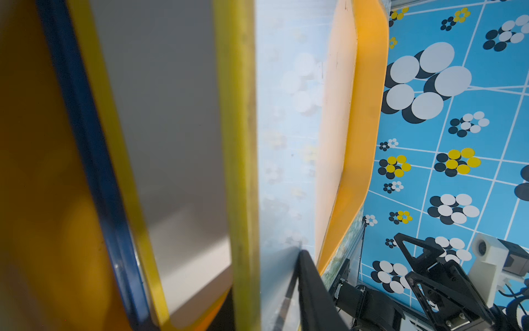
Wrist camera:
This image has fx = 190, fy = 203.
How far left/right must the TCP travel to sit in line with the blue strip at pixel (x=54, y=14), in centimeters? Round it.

left by 7

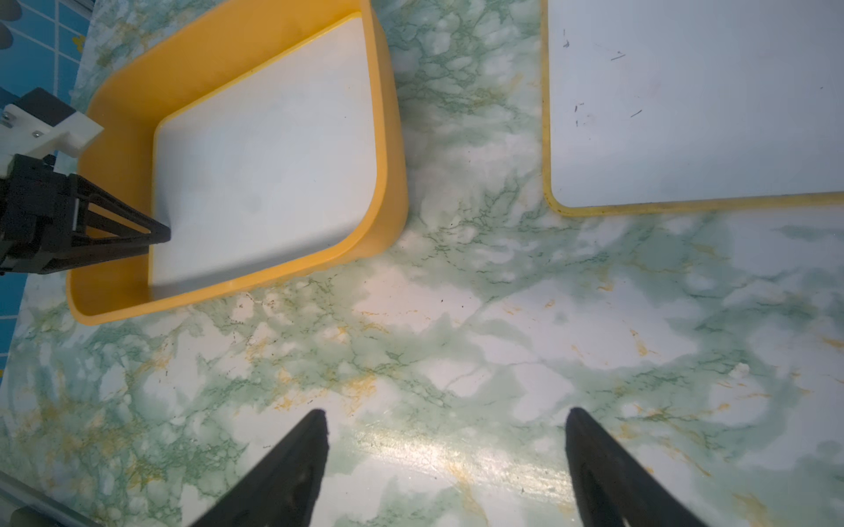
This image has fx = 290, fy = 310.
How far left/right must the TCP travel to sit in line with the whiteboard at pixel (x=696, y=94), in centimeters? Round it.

right by 18

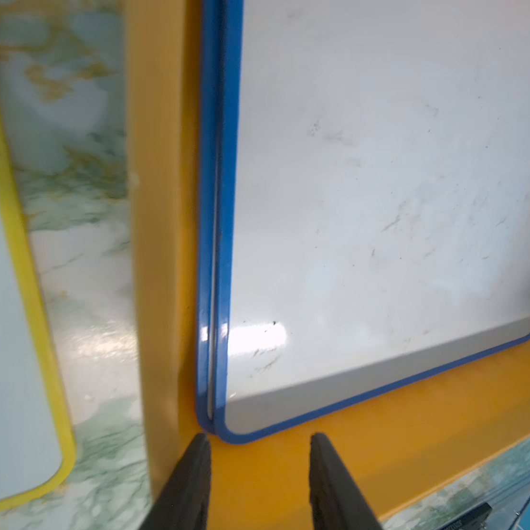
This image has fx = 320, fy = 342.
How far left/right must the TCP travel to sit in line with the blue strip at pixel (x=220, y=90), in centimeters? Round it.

left by 1

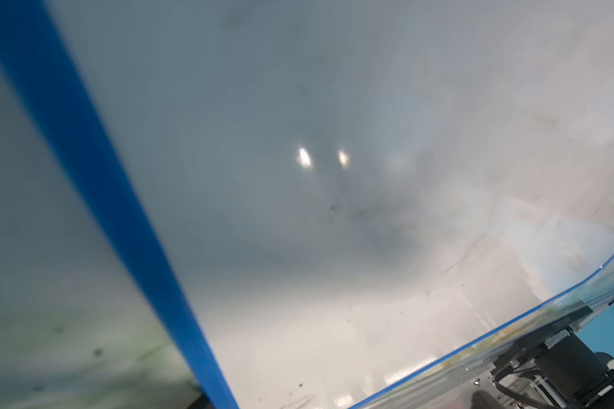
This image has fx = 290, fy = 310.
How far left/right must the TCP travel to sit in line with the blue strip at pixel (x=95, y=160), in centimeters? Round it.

left by 3

